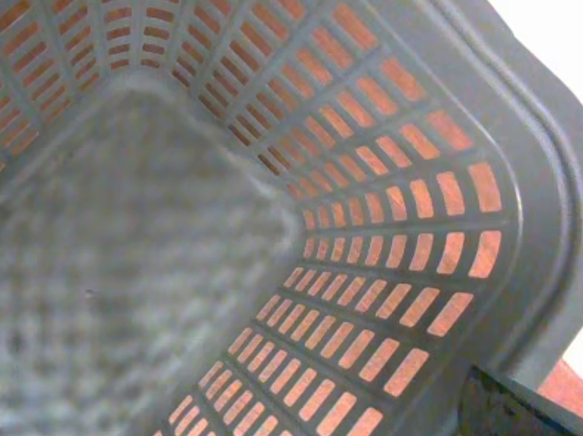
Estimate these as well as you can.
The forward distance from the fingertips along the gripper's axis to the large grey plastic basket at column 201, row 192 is 0.319 m.
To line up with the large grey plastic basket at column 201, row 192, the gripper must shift left.
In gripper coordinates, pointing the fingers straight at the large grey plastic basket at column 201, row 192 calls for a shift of 0.023 m to the left and 0.087 m down.
